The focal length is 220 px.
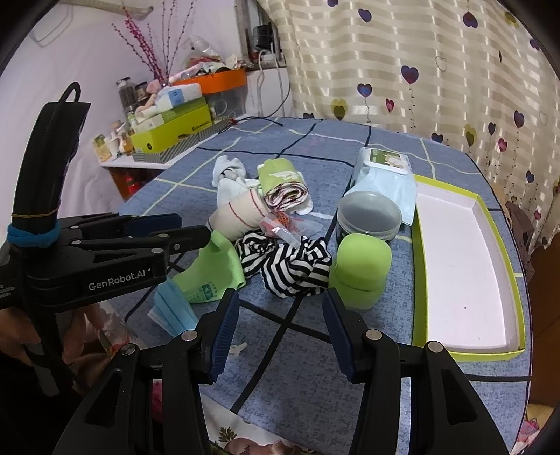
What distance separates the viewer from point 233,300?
0.104 metres

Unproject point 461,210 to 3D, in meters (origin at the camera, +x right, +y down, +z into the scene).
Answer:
(0.320, -0.047, 0.276)

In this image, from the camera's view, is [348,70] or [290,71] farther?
[290,71]

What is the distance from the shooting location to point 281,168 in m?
0.311

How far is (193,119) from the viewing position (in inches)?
24.52

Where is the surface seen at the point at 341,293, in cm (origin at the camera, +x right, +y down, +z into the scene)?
(5.5, 4.9, 18.0)

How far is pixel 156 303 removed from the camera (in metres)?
0.186

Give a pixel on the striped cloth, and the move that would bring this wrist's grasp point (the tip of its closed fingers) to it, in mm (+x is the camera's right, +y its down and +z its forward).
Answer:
[291,263], offset (10, -12, 79)

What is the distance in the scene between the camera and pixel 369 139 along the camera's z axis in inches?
19.36

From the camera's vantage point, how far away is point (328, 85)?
0.565 meters

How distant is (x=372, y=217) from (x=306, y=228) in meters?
0.087

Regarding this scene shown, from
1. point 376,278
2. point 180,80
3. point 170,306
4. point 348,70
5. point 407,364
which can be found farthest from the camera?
point 180,80

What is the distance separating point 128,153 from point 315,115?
0.772 m

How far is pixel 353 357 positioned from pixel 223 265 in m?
0.183

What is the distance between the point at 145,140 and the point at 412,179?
70.3cm

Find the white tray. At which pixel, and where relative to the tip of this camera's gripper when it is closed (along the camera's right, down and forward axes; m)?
(462, 266), offset (0.241, 0.001, 0.077)

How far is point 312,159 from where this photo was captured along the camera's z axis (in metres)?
0.414

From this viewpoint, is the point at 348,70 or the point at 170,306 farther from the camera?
the point at 348,70

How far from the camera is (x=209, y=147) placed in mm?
531
